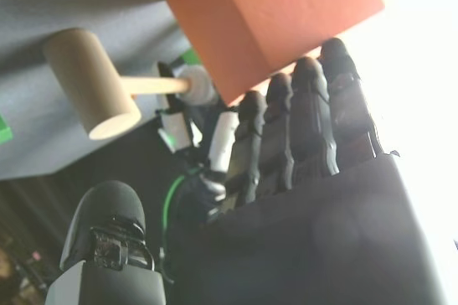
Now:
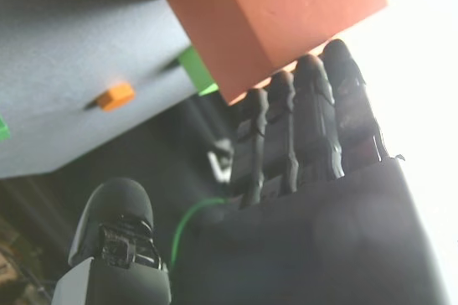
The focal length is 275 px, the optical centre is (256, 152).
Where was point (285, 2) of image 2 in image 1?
[283, 5]
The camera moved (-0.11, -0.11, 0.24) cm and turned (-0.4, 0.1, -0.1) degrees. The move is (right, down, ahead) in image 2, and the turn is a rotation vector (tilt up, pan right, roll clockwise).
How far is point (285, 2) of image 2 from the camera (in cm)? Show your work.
Match in image 1: (283, 5)
Lens distortion: small
With the camera's turn undone = (283, 5) rotated by (0.4, -0.1, 0.1) degrees = (283, 3)
Disparity in x = 283 − 285 = -2 px, too small to triangulate
Depth by eye ≈ 15.5 cm
